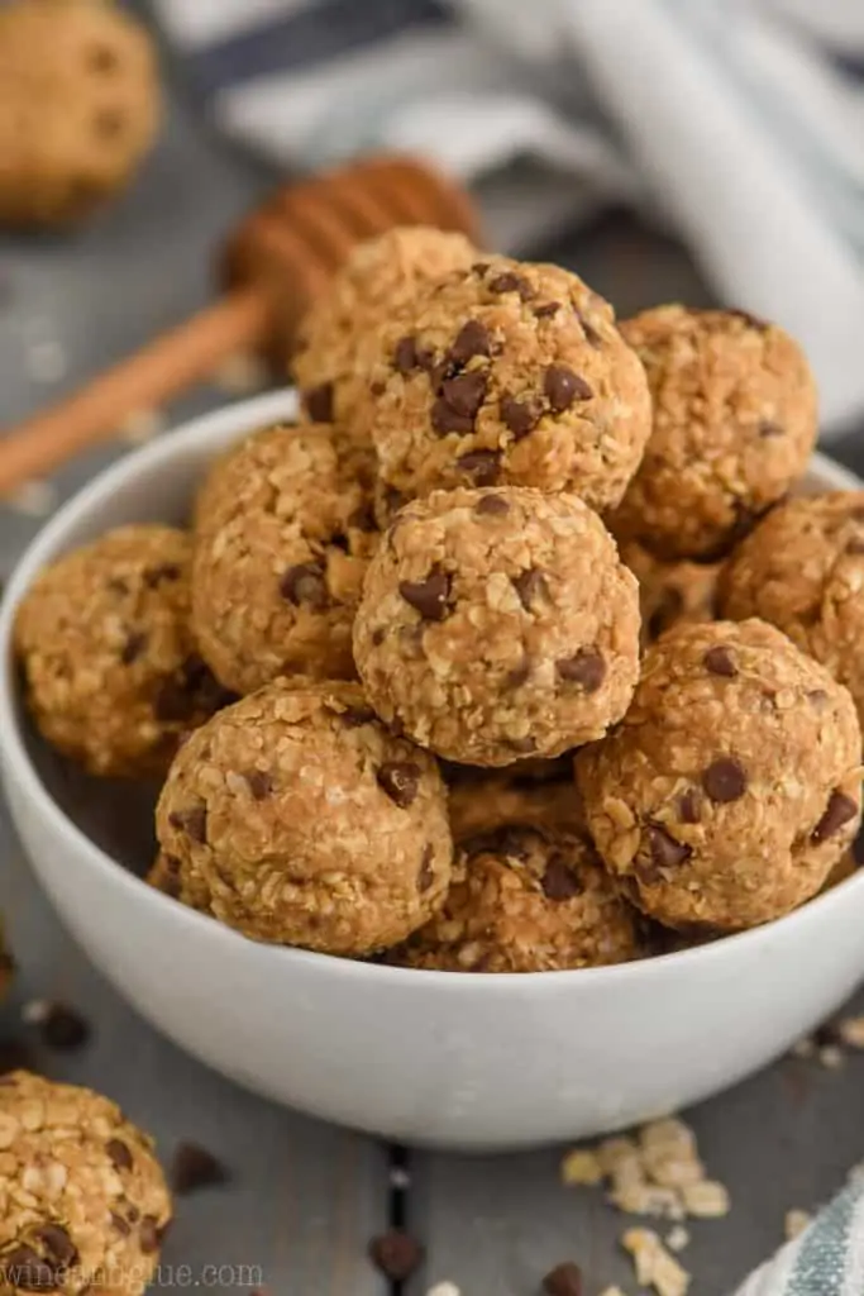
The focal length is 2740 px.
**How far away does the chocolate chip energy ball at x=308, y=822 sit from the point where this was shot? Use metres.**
0.339 m.

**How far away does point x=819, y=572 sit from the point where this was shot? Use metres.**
0.368 m.

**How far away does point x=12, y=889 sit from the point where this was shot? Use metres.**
0.443 m.

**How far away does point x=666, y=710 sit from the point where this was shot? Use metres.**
0.350 m.

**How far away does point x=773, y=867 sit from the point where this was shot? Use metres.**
0.344 m.

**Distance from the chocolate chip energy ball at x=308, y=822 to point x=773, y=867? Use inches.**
2.3 in.

